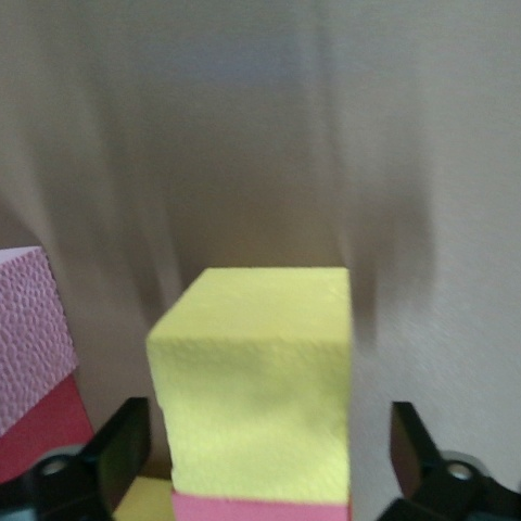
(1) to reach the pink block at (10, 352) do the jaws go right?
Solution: nope
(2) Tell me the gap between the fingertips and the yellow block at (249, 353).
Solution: 6.3 cm
